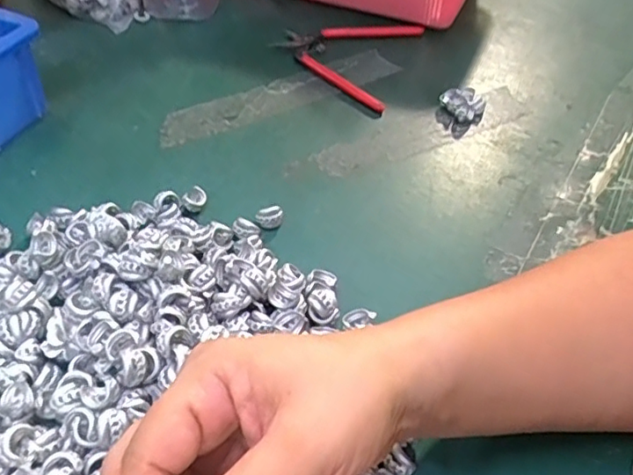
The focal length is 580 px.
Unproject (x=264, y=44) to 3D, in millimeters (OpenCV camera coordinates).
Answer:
(-49, -182, 550)

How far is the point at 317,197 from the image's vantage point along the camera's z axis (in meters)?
0.406

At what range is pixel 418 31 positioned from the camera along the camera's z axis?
0.571 meters

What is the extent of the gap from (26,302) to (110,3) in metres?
0.361

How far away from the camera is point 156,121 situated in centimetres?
46.0

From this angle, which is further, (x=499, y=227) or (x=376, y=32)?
(x=376, y=32)

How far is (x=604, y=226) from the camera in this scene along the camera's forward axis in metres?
0.403

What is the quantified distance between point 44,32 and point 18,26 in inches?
6.08

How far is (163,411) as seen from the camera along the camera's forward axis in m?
0.192

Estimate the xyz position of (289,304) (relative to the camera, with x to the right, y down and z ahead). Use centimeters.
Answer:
(-1.5, 3.7, 32.4)

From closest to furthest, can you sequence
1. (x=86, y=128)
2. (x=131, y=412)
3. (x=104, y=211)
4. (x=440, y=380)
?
(x=440, y=380), (x=131, y=412), (x=104, y=211), (x=86, y=128)

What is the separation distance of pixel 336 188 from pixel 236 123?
10.7 cm

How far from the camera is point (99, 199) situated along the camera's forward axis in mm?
396

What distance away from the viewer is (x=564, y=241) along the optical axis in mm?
389

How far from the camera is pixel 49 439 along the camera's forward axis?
26.2cm

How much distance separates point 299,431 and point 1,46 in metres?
0.349

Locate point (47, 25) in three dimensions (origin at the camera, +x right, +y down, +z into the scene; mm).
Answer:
(-258, -203, 561)

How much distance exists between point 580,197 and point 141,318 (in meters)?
0.314

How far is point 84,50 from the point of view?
52.9 centimetres

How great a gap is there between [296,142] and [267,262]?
137mm

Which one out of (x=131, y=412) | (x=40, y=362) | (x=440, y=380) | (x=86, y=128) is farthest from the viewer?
(x=86, y=128)

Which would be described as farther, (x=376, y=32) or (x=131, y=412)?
(x=376, y=32)

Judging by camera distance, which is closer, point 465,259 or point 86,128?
point 465,259
